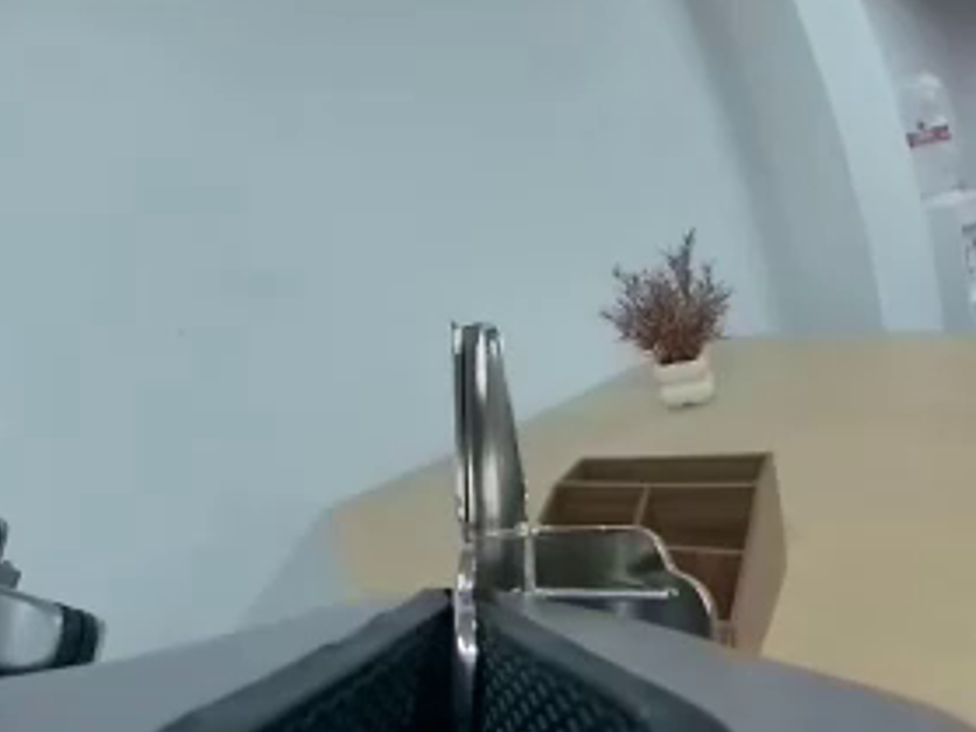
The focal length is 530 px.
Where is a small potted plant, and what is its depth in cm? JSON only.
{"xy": [669, 309], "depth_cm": 78.4}
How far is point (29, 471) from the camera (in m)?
0.69
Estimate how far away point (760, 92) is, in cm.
129.5
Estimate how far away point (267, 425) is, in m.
0.85
